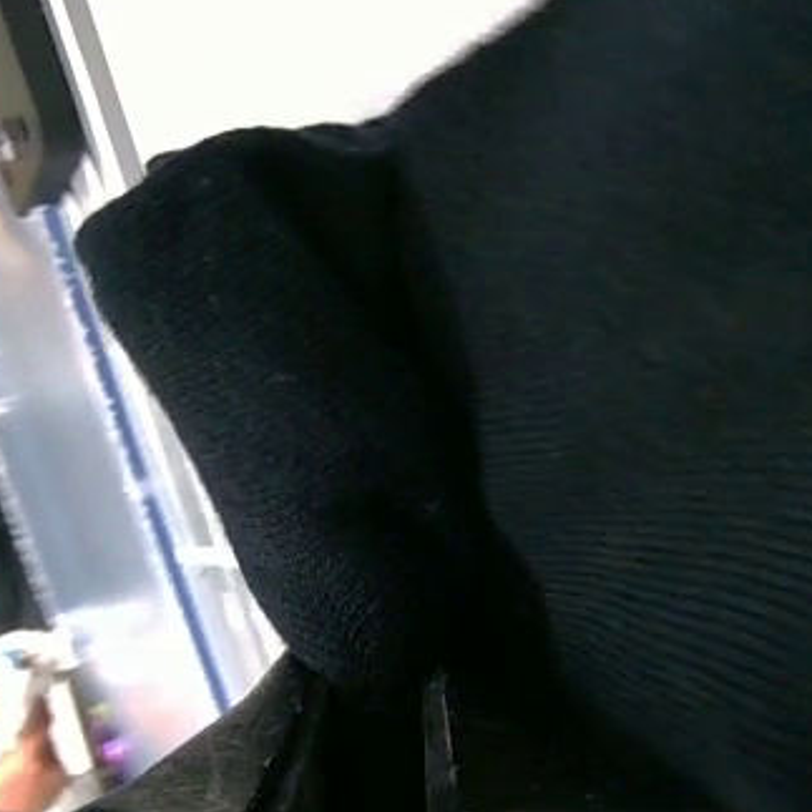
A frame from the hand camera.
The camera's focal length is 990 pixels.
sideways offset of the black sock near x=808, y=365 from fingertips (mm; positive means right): +33
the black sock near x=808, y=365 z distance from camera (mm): 72
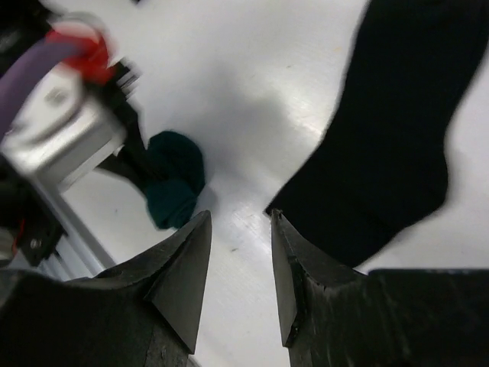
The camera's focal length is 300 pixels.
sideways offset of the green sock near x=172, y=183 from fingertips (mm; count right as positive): -70
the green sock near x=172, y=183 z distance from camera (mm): 285
